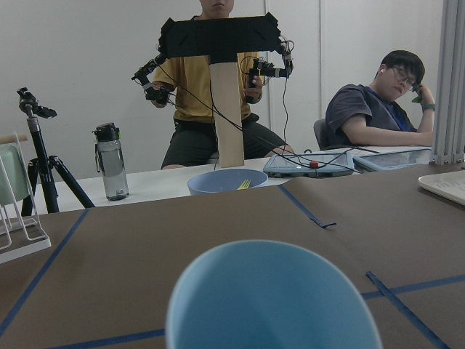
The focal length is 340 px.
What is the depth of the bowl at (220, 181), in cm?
83.7
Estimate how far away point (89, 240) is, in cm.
54.2
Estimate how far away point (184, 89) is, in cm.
168.3
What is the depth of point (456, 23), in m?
0.681
